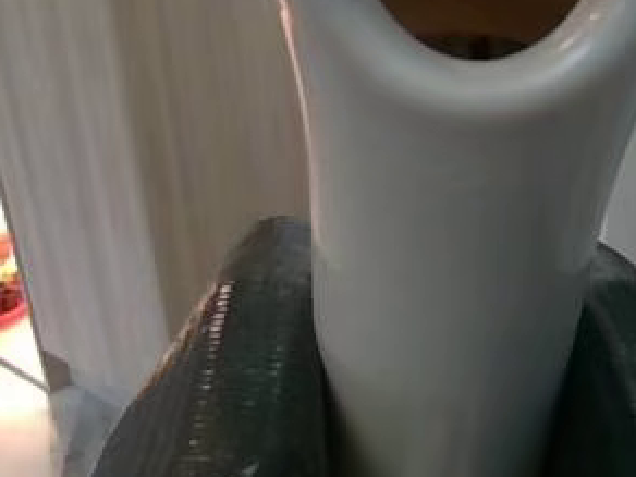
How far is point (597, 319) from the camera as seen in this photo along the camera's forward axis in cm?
7.2

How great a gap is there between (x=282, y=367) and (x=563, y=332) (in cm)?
2.1

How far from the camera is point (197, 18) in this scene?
3.473 ft

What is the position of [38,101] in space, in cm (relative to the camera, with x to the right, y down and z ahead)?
(-36.1, -17.9, 115.4)

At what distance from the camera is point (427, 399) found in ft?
0.217

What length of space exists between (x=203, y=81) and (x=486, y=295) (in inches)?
41.74

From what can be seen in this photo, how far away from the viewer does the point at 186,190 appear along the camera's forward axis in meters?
1.113

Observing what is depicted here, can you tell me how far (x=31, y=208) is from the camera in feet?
4.211

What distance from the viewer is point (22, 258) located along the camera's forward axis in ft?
4.463

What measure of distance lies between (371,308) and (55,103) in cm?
112.8

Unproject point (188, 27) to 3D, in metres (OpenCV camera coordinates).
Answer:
(-0.154, -0.253, 1.054)

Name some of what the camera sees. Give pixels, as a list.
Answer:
- white broom handle (469, 175)

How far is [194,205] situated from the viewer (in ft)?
3.702

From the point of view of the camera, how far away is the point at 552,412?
72 millimetres
